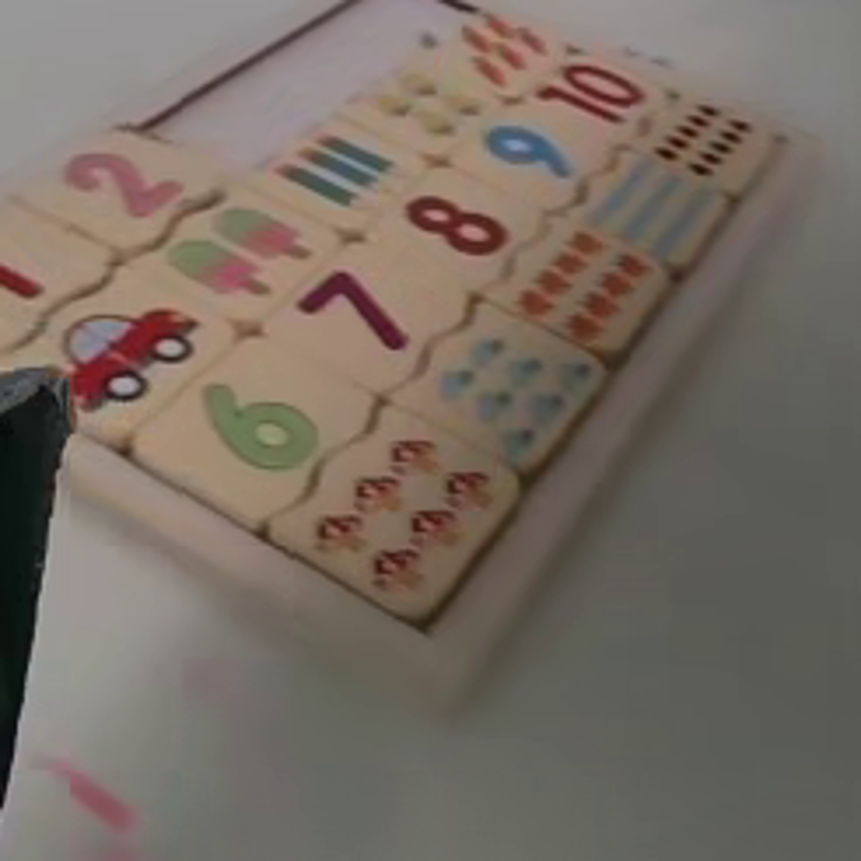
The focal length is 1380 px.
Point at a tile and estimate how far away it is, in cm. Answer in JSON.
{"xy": [400, 512], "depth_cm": 21.3}
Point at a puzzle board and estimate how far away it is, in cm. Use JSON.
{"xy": [362, 292], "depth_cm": 25.5}
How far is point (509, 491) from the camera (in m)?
0.221
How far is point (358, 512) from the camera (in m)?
0.212
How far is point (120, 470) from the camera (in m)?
0.211
